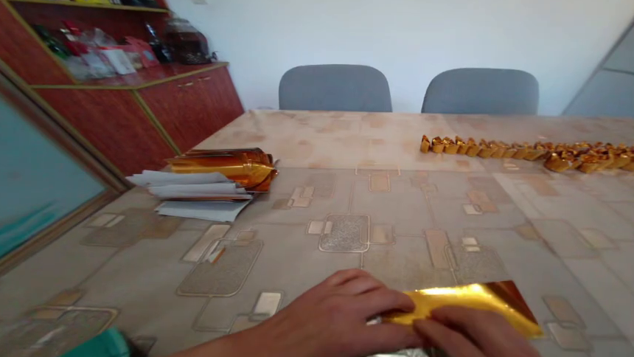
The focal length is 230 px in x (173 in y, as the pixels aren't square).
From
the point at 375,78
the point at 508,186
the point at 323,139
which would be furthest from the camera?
the point at 375,78

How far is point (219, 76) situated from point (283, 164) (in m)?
1.482

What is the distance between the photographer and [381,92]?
790mm

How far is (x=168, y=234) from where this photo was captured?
1.259 ft

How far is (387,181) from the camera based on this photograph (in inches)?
16.63

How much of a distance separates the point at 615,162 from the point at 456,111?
449 millimetres

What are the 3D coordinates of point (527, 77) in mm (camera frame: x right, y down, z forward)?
(709, -454, 619)

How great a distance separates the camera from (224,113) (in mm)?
1714

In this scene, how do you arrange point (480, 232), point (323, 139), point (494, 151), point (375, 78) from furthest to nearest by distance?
1. point (375, 78)
2. point (323, 139)
3. point (494, 151)
4. point (480, 232)

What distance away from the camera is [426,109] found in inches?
29.06

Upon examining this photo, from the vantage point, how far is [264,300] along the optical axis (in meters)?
0.280

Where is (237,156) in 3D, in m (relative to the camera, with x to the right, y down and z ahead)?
(-0.135, -0.054, 0.448)

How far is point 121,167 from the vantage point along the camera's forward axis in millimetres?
1588

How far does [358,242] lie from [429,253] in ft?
0.308

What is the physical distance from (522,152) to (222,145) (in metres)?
0.685

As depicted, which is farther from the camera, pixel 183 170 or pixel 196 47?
pixel 196 47

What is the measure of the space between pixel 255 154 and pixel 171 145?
1106 millimetres

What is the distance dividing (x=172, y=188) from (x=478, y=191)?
1.595ft

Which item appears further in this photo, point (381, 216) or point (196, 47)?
point (196, 47)

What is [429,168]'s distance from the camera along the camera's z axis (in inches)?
17.39

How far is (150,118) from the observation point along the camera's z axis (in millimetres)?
1221

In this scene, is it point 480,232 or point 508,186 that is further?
point 508,186

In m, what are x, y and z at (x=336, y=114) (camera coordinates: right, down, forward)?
(0.064, -0.271, 0.728)
